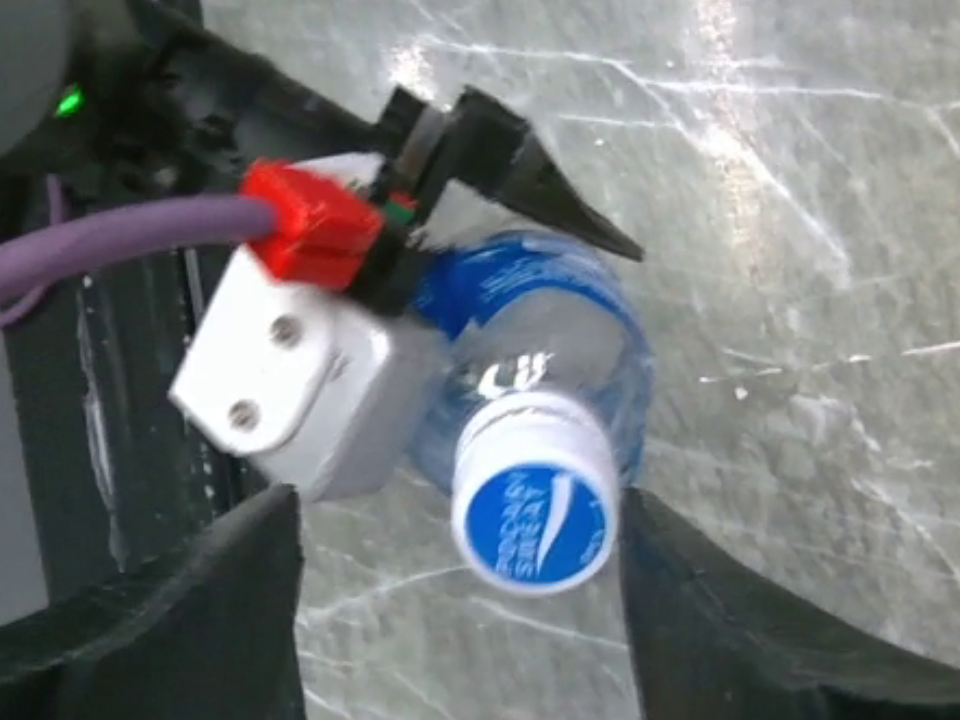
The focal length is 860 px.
fingers to the bottle at column 532, row 430 how far
Roughly is fine.
19 millimeters.

Does the end effector need a leftward or rightward shift to align with the cap?
Right.

